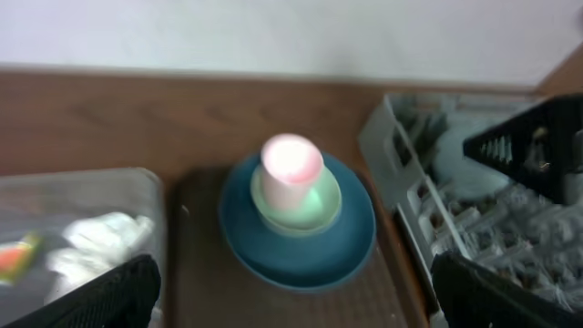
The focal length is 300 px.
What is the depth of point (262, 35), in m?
0.521
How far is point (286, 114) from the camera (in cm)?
54.1
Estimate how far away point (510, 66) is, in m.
0.732
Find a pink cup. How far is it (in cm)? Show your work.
Location: (292, 159)
Edge pixels: (292, 134), (292, 210)
Size in pixels = 210 - 134 = 76 px
True size ≈ 10.0 cm
Depth = focal length × true size / size in pixels = 300 × 10.0 / 76 = 39.5 cm
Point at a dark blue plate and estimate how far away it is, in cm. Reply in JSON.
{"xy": [306, 263], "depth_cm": 38.2}
